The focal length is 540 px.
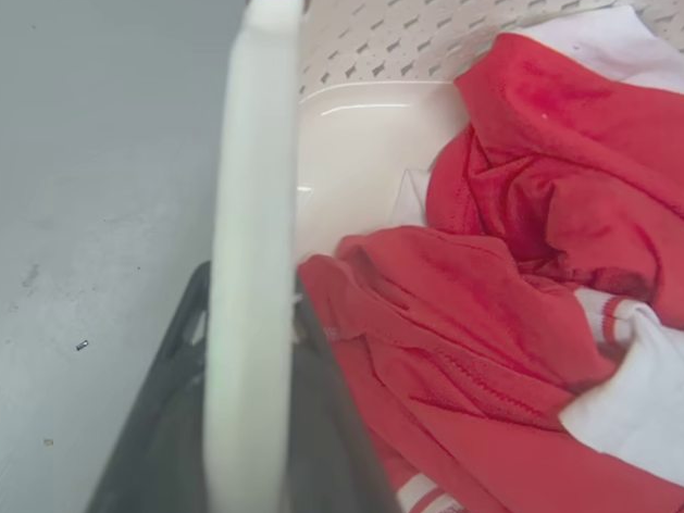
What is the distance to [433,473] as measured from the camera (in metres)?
0.218

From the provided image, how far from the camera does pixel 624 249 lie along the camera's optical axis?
20.4 centimetres

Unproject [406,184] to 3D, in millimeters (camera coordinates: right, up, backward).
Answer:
(29, 33, -249)

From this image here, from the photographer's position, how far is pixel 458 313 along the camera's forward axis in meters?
0.208

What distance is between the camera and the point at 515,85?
0.215 m

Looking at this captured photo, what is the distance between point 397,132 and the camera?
0.814ft

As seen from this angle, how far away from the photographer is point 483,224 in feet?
0.787

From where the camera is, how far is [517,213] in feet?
0.747

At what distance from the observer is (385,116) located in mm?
248

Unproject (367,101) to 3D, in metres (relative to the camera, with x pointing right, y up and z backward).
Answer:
(0.011, 0.071, -0.245)

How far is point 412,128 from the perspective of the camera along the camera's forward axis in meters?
0.249

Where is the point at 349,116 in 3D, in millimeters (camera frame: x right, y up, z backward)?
(3, 64, -246)
